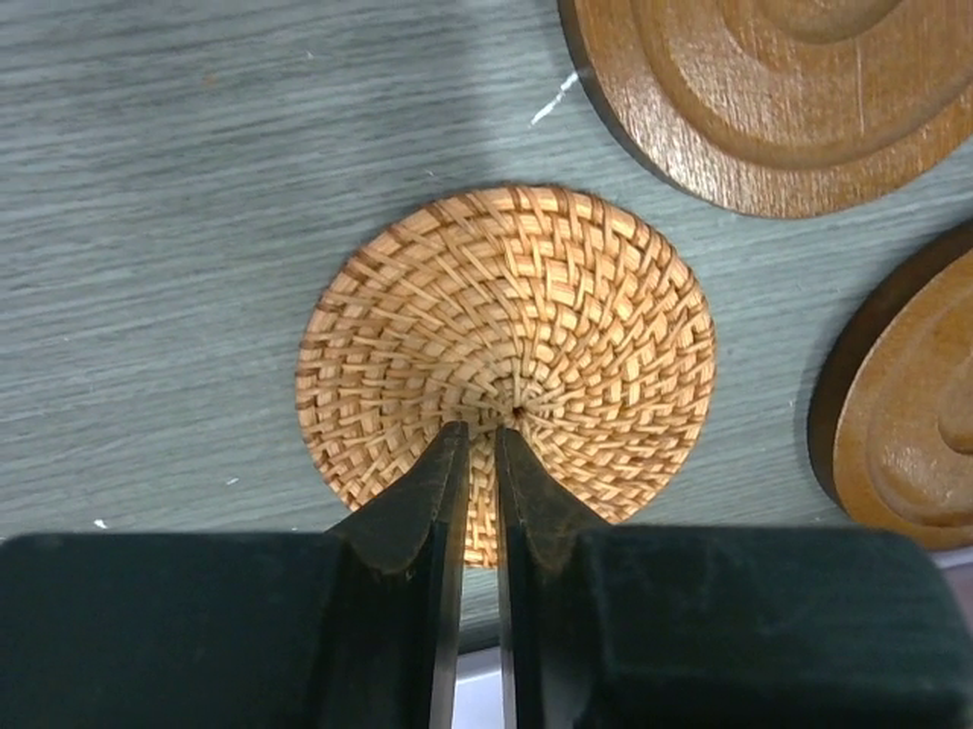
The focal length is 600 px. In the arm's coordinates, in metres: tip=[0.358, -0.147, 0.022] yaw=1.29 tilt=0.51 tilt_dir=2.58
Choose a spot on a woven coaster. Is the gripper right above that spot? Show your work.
Woven coaster: at (532, 310)
Where the gripper would land: (476, 428)
Gap right in the picture ≈ 0.014 m
Gap up in the picture ≈ 0.031 m
Picture right, in the arm's axes = (cos(yaw), sin(yaw)) = (cos(1.29), sin(1.29)) = (0.277, 0.961)
Picture up, in the arm's axes = (-sin(yaw), cos(yaw)) = (-0.961, 0.277)
Move = gap right · picture right + gap up · picture up = 0.014 · (0.277, 0.961) + 0.031 · (-0.961, 0.277) = (-0.026, 0.022) m
New position = tip + move = (0.358, -0.147) + (-0.026, 0.022) = (0.332, -0.125) m
Distance to move = √((-0.026)² + 0.022²) = 0.034 m
Lined up (within 0.02 m)? 0.034 ≥ 0.02, so no
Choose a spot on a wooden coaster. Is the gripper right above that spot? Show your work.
Wooden coaster: at (890, 421)
Where the gripper would land: (476, 428)
Gap right in the picture ≈ 0.118 m
Gap up in the picture ≈ -0.005 m
Picture right, in the arm's axes = (cos(yaw), sin(yaw)) = (cos(1.29), sin(1.29)) = (0.277, 0.961)
Picture up, in the arm's axes = (-sin(yaw), cos(yaw)) = (-0.961, 0.277)
Move = gap right · picture right + gap up · picture up = 0.118 · (0.277, 0.961) + (-0.005) · (-0.961, 0.277) = (0.037, 0.112) m
New position = tip + move = (0.358, -0.147) + (0.037, 0.112) = (0.395, -0.035) m
Distance to move = √(0.037² + 0.112²) = 0.118 m
Lined up (within 0.02 m)? 0.118 ≥ 0.02, so no
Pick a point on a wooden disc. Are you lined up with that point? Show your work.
Wooden disc: at (776, 107)
Where the gripper would land: (476, 428)
Gap right in the picture ≈ 0.063 m
Gap up in the picture ≈ 0.077 m
Picture right, in the arm's axes = (cos(yaw), sin(yaw)) = (cos(1.29), sin(1.29)) = (0.277, 0.961)
Picture up, in the arm's axes = (-sin(yaw), cos(yaw)) = (-0.961, 0.277)
Move = gap right · picture right + gap up · picture up = 0.063 · (0.277, 0.961) + 0.077 · (-0.961, 0.277) = (-0.057, 0.082) m
New position = tip + move = (0.358, -0.147) + (-0.057, 0.082) = (0.301, -0.065) m
Distance to move = √((-0.057)² + 0.082²) = 0.100 m
Lined up (within 0.02 m)? 0.100 ≥ 0.02, so no
